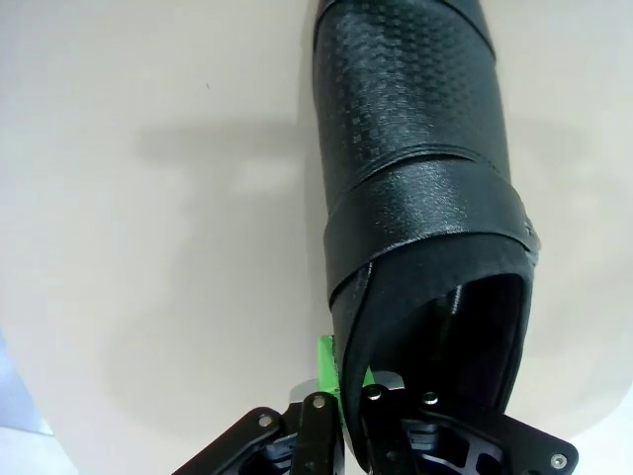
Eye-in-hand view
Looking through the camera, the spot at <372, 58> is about 109 millimeters away.
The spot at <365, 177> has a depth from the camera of 104 millimeters.
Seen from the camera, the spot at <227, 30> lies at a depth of 137 millimeters.
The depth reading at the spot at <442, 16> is 112 millimeters.
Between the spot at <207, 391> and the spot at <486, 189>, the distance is 184 millimeters.
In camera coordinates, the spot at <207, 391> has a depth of 197 millimeters.
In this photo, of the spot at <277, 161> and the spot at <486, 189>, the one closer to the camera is the spot at <486, 189>.
